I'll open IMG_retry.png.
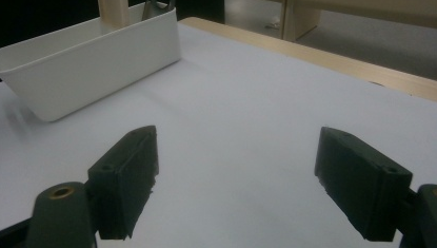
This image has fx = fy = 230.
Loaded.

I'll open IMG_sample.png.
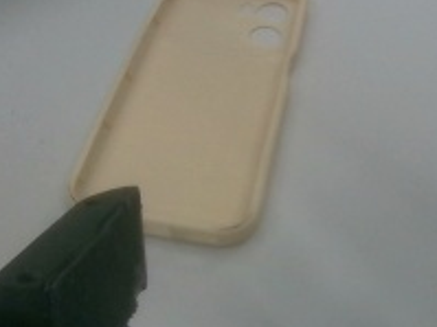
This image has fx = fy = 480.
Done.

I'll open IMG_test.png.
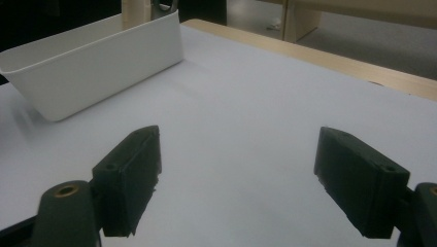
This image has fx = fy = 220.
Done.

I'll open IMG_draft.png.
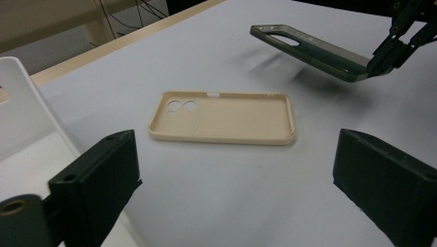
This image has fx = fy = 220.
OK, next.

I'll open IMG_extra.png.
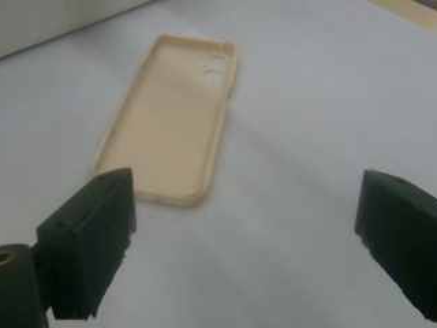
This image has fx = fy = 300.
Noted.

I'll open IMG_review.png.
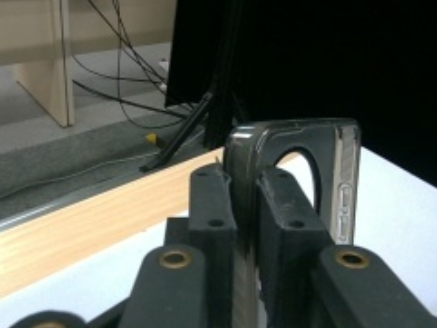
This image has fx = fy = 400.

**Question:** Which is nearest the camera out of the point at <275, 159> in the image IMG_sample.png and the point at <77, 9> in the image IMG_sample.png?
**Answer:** the point at <275, 159> in the image IMG_sample.png

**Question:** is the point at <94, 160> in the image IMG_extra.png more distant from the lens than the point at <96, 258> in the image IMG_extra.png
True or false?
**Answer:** true

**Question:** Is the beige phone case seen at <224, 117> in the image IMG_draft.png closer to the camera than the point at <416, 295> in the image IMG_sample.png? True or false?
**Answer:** false

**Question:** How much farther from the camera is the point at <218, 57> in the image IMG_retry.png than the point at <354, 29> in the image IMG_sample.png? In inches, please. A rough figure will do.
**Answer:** 7 inches

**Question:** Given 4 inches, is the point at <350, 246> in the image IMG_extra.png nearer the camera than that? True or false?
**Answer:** false

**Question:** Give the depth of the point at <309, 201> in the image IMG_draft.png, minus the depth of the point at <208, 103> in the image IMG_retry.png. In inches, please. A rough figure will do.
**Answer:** -6 inches

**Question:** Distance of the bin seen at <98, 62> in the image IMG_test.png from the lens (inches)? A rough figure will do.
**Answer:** around 13 inches

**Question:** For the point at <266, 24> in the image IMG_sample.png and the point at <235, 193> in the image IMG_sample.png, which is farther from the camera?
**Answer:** the point at <266, 24> in the image IMG_sample.png

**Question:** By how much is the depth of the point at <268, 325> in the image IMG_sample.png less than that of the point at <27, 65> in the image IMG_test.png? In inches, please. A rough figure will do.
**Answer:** 7 inches

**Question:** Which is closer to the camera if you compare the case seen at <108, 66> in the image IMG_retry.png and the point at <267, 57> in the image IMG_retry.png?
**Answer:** the case seen at <108, 66> in the image IMG_retry.png

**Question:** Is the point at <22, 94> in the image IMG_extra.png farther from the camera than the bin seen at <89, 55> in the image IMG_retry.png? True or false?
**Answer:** false

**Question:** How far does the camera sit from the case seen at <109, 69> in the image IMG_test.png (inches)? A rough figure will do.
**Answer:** around 14 inches

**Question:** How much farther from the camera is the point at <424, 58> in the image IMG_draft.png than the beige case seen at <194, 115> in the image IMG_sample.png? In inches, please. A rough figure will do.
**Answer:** 4 inches

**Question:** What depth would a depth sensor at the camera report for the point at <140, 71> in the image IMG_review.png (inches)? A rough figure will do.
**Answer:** around 90 inches

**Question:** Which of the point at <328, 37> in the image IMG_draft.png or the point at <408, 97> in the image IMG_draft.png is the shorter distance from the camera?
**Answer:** the point at <408, 97> in the image IMG_draft.png

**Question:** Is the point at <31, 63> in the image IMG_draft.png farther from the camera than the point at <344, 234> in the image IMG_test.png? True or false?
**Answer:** true

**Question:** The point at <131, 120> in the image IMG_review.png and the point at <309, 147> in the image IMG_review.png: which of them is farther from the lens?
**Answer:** the point at <131, 120> in the image IMG_review.png

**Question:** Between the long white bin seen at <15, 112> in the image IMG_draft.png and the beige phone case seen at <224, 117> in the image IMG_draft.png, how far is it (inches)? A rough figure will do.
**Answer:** around 9 inches

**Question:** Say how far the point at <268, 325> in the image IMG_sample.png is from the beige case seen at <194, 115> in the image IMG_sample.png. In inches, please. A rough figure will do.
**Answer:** around 4 inches

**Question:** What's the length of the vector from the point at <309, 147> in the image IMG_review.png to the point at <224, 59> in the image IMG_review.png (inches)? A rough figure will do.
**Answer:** around 56 inches

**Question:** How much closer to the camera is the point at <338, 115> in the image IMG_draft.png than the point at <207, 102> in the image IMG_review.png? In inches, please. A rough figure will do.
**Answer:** 52 inches

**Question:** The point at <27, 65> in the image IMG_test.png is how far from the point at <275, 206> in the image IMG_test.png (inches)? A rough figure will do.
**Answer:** around 17 inches

